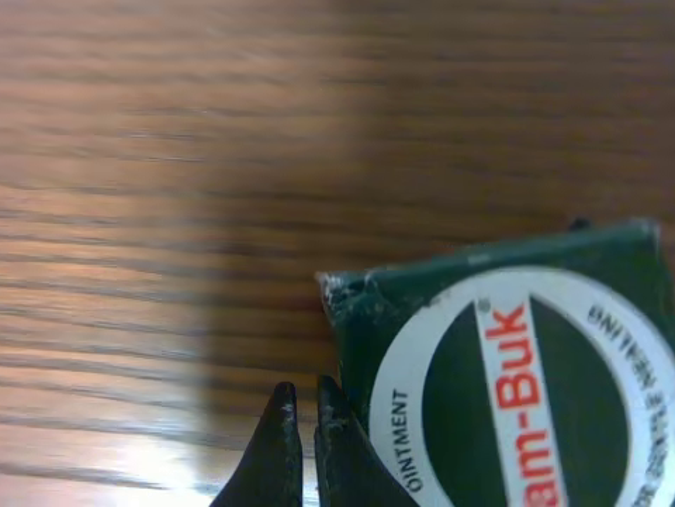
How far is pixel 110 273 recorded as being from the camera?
4.17 inches

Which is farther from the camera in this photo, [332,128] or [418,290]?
[332,128]

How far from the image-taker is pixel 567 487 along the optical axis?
8.7cm

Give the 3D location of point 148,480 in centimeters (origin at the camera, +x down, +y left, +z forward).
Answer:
(5.5, 4.6, 10.6)

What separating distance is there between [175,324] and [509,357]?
7.3cm

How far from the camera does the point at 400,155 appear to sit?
11.0 cm

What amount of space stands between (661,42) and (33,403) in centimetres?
17.4

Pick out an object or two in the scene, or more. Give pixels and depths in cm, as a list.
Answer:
- dark green ointment box (522,380): 8.7 cm

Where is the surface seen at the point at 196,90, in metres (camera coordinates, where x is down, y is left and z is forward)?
(-0.039, 0.034, 0.108)

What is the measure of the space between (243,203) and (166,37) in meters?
0.045

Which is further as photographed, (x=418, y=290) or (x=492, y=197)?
(x=492, y=197)

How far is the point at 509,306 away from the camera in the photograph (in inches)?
3.48

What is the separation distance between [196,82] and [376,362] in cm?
7.7

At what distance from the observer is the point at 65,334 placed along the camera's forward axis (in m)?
0.105

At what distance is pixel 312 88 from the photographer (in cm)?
10.9

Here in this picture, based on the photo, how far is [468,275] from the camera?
89mm

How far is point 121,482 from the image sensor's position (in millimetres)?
105
